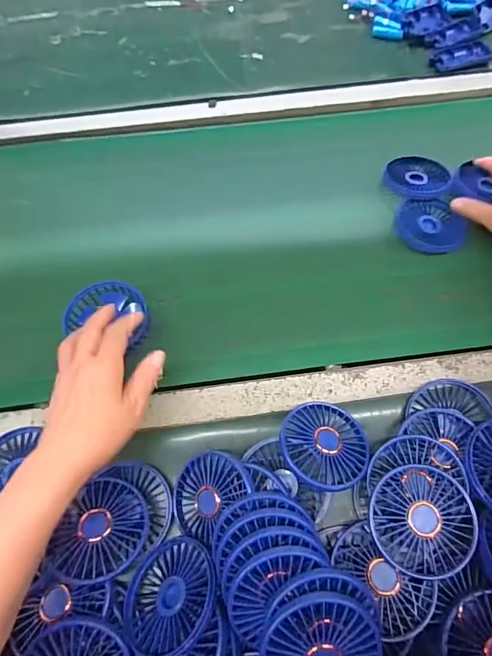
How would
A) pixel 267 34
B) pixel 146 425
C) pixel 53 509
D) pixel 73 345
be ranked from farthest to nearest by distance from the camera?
pixel 267 34, pixel 146 425, pixel 73 345, pixel 53 509

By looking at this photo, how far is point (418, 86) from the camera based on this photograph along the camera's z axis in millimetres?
615

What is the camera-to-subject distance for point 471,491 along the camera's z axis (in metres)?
0.354

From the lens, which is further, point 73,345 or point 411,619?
point 73,345

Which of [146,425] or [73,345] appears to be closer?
[73,345]

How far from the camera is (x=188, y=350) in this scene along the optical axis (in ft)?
1.677

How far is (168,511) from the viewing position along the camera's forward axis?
0.406 meters

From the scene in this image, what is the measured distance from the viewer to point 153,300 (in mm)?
537

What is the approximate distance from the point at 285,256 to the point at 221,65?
32.5cm

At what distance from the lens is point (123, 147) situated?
0.671 metres

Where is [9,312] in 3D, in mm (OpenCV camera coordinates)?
(-266, -17, 506)

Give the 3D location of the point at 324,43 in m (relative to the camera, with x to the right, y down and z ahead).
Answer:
(0.130, -0.455, 0.682)

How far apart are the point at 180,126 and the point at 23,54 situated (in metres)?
0.287

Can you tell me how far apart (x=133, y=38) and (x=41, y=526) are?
739 mm

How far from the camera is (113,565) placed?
1.215ft

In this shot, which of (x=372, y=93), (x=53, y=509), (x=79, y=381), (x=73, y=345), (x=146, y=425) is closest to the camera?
(x=53, y=509)

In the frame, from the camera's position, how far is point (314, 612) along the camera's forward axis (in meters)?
0.297

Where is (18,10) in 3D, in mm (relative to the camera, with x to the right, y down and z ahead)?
(-388, -549, 779)

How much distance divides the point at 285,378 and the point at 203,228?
0.332m

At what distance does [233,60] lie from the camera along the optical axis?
2.209 ft

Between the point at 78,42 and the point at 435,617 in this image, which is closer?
the point at 435,617

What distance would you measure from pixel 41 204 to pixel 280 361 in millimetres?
431

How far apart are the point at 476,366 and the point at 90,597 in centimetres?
42.7
